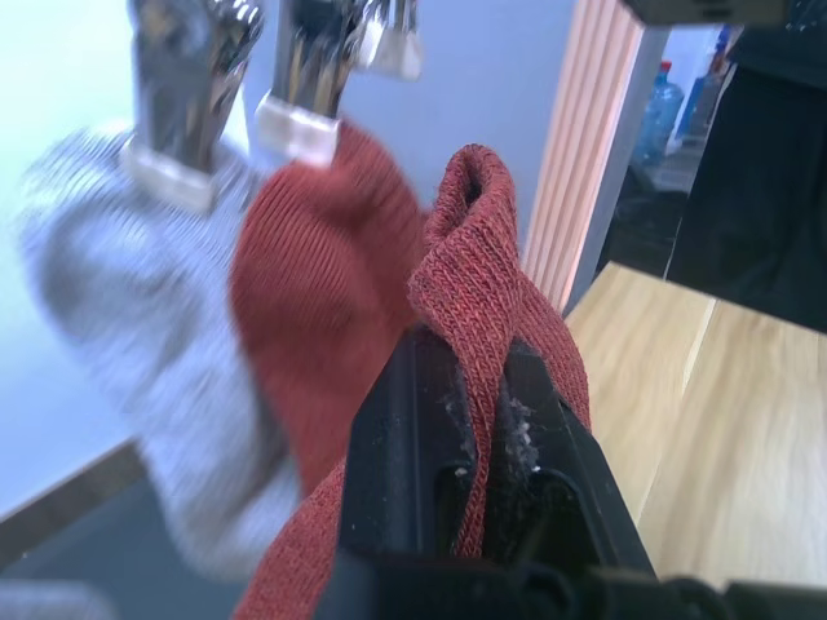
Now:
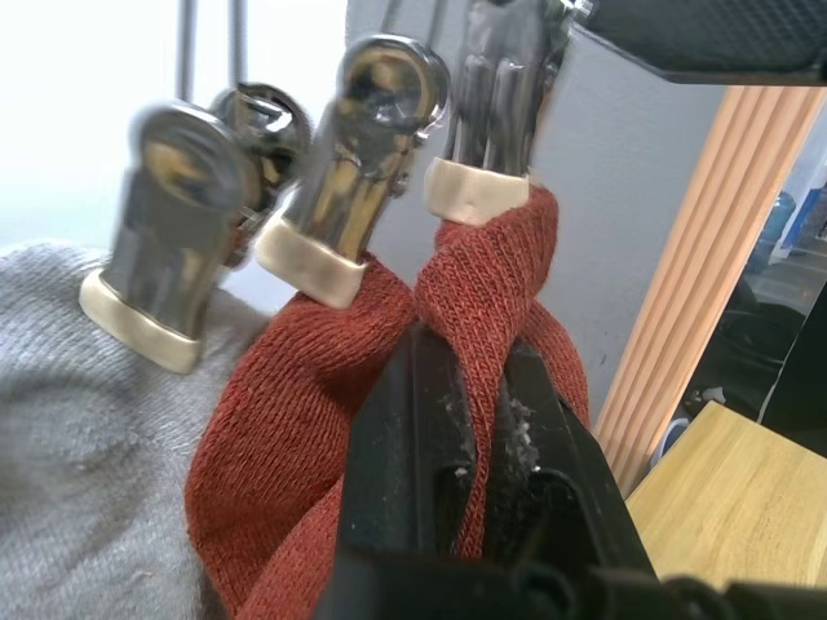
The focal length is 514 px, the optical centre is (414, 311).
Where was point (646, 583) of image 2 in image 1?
on the gripper
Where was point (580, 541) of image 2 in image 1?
on the gripper
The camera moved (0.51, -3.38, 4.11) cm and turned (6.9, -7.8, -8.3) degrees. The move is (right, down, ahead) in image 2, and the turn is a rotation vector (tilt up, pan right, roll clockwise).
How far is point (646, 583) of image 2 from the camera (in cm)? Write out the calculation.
Same point in image 1: it moves with the camera, so can't triangulate
Depth ~ 5.1 cm
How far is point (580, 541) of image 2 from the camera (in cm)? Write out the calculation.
Same point in image 1: it moves with the camera, so can't triangulate
Depth ~ 5.8 cm
